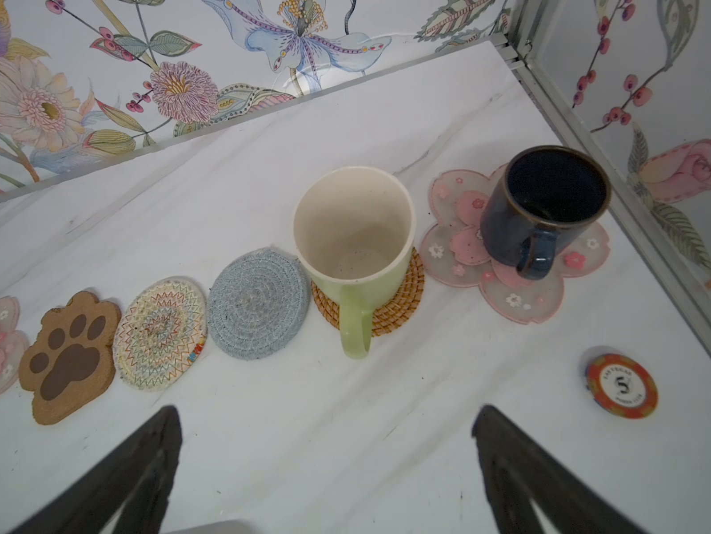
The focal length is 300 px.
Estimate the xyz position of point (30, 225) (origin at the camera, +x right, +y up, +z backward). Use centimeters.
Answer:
(-45.9, 5.4, -37.1)

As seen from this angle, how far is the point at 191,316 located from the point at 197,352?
3.6cm

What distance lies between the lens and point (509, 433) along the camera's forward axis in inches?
3.38

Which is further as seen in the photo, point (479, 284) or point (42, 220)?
point (42, 220)

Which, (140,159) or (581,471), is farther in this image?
(140,159)

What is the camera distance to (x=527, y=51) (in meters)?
0.417

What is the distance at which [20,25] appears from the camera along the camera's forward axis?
28.0 cm

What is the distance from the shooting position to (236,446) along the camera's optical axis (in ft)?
0.831

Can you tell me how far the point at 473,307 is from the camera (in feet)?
0.903

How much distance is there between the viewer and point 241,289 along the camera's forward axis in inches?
11.72

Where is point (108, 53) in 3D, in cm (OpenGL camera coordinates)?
(-30.5, 24.6, -32.5)

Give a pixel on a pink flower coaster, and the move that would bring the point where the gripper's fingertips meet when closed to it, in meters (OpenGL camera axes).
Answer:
(509, 296), offset (0.141, 0.023, -0.178)

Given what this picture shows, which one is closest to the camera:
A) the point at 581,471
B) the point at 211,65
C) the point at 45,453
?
the point at 581,471

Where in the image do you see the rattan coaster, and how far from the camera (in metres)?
(393,313), 0.276 metres

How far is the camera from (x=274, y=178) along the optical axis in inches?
13.85

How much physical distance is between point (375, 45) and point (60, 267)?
1.628ft

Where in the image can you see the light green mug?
(354, 232)

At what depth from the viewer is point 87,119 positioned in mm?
378

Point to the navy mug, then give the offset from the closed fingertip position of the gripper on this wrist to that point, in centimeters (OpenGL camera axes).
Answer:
[545,203], offset (16.4, 9.5, -16.3)

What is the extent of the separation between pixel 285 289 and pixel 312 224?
9.6cm

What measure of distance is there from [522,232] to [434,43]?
0.331 m
